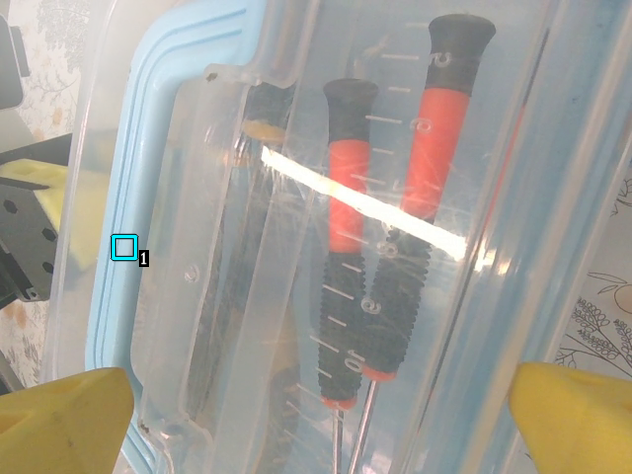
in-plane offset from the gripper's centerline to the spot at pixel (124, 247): Left 63 millimetres, up 17 millimetres
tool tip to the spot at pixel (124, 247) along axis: 40 millimetres
